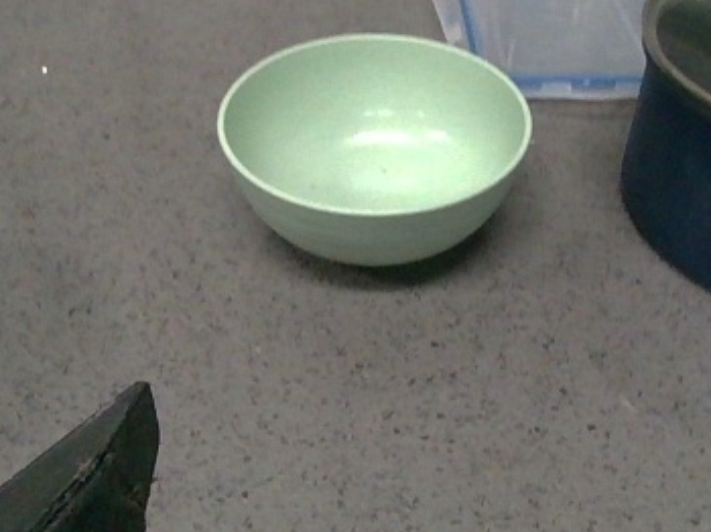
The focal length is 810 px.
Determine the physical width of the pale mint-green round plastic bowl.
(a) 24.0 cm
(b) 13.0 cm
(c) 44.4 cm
b
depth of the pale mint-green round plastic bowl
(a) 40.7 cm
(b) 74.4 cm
a
